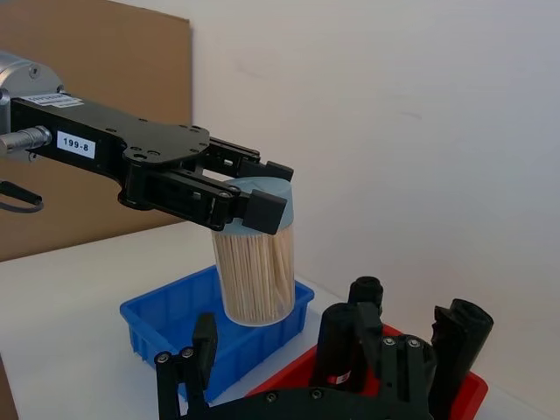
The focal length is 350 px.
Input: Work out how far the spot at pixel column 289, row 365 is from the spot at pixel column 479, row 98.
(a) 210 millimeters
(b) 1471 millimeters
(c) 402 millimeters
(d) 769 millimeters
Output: (c) 402 millimeters
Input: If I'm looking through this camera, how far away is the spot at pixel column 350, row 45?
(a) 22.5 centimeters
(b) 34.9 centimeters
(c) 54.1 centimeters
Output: (c) 54.1 centimeters
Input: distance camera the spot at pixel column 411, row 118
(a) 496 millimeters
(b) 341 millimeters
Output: (a) 496 millimeters
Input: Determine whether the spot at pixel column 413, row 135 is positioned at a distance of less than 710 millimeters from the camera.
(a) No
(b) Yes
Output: (b) Yes
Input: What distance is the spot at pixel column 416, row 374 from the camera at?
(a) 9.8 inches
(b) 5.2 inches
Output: (b) 5.2 inches
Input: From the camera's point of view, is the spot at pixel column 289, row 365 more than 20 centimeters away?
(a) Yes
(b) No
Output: (a) Yes
